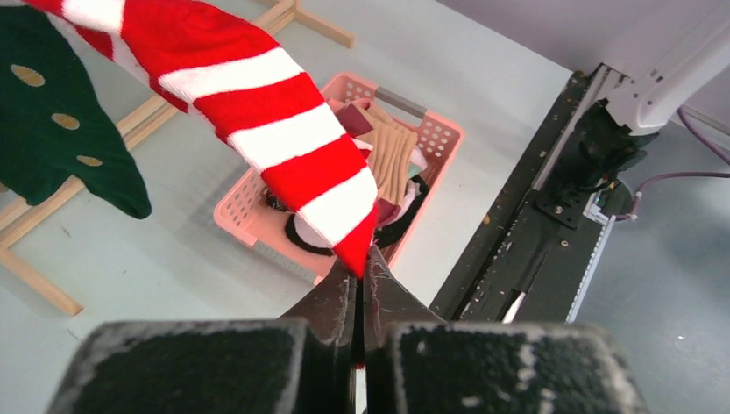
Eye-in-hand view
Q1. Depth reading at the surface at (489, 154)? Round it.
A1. 0.62 m

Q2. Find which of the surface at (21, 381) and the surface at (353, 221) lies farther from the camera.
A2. the surface at (21, 381)

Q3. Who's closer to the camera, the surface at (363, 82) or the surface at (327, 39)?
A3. the surface at (363, 82)

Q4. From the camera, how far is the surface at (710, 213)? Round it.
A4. 0.61 m

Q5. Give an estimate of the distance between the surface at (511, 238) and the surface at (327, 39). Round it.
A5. 0.49 m

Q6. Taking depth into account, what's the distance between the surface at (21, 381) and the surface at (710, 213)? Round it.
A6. 0.97 m

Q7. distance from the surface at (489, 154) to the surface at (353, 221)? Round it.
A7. 0.55 m

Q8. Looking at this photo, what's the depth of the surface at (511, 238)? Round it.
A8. 0.55 m

